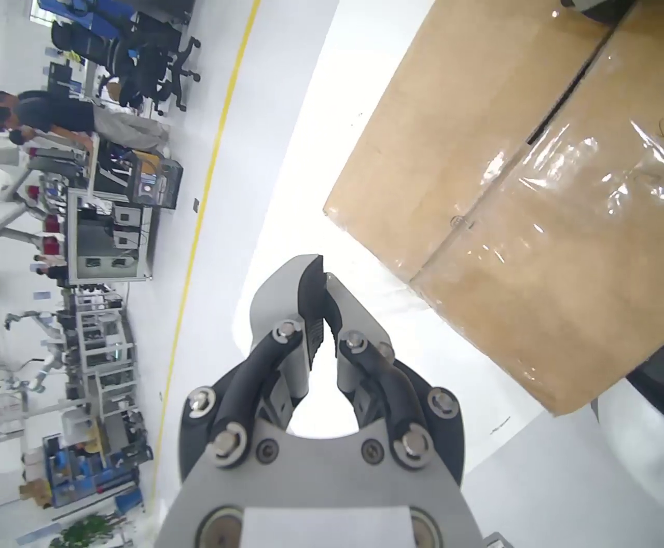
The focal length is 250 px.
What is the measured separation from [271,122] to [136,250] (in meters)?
2.622

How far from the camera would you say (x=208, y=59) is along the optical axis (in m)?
2.018

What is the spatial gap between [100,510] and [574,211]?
7034 mm

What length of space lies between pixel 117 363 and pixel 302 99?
5.039 meters

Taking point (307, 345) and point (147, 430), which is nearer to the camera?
point (307, 345)

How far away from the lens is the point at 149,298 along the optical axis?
3.411 metres

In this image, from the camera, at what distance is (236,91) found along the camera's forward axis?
1.750m

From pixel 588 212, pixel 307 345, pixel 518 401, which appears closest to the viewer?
pixel 307 345

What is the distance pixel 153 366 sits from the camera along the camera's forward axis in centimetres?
349.5

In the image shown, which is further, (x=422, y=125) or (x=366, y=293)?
(x=366, y=293)

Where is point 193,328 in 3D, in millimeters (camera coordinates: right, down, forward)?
(-1290, 523, 2436)

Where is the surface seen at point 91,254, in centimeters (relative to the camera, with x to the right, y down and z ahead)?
(-274.3, -26.3, 278.4)

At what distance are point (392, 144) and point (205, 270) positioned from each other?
2276 millimetres

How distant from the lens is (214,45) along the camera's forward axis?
6.397 feet

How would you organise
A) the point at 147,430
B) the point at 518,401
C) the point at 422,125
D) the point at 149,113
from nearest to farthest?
the point at 422,125
the point at 518,401
the point at 149,113
the point at 147,430

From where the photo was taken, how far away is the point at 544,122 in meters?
0.140

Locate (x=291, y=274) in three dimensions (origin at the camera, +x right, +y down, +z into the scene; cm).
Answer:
(-1.4, -0.1, 10.9)

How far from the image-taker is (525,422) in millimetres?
280

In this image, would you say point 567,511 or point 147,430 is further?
point 147,430

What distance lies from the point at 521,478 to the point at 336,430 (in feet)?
1.767

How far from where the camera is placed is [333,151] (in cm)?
45.7

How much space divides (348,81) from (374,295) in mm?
379

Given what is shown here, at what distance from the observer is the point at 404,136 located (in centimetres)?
20.0
